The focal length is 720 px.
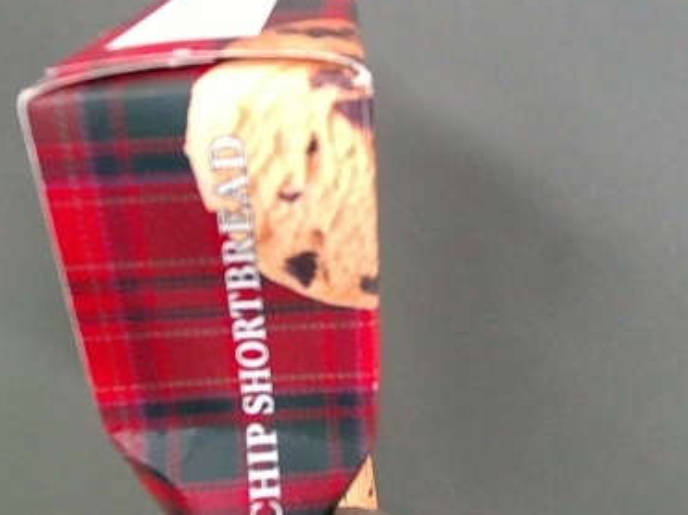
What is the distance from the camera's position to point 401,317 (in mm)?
346

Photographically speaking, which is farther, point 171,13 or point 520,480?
point 520,480

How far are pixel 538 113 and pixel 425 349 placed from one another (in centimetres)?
12.4

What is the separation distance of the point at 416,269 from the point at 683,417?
146 millimetres

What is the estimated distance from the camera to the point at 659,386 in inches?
13.44

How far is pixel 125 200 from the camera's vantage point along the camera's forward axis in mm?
82

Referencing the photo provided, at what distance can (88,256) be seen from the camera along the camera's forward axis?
0.279 feet

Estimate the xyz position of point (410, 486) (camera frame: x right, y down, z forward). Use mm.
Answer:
(35, 122, 388)

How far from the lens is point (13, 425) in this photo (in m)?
0.407

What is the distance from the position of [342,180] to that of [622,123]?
0.245m

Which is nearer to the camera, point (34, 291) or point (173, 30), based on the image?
point (173, 30)

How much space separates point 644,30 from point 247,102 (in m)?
0.245

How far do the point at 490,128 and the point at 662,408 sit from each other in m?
0.161

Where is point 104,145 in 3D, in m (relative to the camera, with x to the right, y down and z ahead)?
(-0.027, -0.013, 0.079)

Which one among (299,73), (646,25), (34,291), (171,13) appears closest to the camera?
(299,73)

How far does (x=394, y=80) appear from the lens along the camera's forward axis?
0.976 ft

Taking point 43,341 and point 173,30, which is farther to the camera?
point 43,341

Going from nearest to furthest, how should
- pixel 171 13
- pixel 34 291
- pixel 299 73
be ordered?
pixel 299 73 < pixel 171 13 < pixel 34 291

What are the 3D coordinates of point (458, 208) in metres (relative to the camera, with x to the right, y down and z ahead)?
(0.051, -0.022, 0.321)

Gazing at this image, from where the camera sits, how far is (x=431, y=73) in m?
0.295

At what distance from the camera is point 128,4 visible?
29.9 cm

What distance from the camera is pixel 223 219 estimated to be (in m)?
0.083
